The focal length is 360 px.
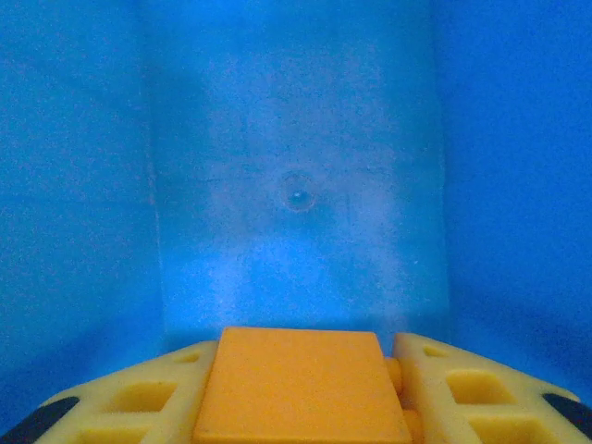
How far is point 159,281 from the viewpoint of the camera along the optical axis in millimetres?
156

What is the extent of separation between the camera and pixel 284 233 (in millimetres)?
157

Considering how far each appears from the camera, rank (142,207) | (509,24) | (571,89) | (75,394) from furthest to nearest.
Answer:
(142,207)
(509,24)
(571,89)
(75,394)

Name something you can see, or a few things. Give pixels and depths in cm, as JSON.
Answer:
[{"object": "orange brick", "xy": [298, 389], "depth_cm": 6.4}]

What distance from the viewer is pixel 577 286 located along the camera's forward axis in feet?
0.275

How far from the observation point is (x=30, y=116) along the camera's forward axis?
3.62 inches

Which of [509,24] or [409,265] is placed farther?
[409,265]

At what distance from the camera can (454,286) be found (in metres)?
0.151

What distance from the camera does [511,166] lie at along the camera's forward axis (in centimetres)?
10.7

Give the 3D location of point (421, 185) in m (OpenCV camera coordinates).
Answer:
(0.052, -0.016, 0.155)

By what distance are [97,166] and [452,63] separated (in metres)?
0.135

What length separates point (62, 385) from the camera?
0.314ft

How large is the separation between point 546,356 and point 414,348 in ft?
0.149

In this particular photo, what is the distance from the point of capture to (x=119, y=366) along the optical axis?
0.402 ft

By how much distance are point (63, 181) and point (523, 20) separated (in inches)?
5.33

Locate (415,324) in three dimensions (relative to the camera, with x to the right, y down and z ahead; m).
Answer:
(0.050, 0.044, 0.157)

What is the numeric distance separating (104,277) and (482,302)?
13.0cm

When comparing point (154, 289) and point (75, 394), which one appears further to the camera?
point (154, 289)
